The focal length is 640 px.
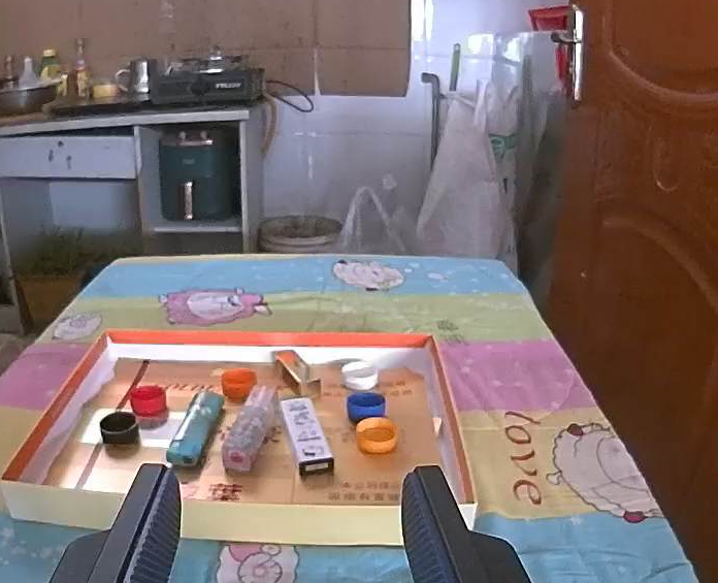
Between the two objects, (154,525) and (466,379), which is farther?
(466,379)

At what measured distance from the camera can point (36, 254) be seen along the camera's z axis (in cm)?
204.8

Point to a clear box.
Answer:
(249, 428)

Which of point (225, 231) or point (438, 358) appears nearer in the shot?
point (438, 358)

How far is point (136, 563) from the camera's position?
0.086 meters

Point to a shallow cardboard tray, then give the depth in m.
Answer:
[61,501], 0.348 m

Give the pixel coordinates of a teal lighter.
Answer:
[195, 426]

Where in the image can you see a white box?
[309, 434]

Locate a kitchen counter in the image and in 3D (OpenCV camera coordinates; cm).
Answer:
(83, 122), at (-80.7, -51.1, 171.8)

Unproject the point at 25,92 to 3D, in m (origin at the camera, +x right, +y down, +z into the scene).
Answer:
(-1.058, -0.656, 1.781)

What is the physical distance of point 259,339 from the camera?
0.556 m

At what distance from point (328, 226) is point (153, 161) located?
2.233ft

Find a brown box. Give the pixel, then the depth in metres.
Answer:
(296,370), 0.524 metres

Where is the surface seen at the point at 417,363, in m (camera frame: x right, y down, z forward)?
(0.051, 0.063, 0.557)

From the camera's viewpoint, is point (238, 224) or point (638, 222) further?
point (238, 224)

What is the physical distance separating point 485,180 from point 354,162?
2.691 feet

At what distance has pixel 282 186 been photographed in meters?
2.323

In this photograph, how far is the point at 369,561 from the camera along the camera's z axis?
34.8 cm

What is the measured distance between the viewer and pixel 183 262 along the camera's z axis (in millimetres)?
824

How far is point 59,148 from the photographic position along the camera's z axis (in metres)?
1.765

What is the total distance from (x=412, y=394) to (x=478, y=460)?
0.092 m

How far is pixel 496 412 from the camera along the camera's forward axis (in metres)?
0.506

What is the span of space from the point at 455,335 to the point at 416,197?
5.814ft
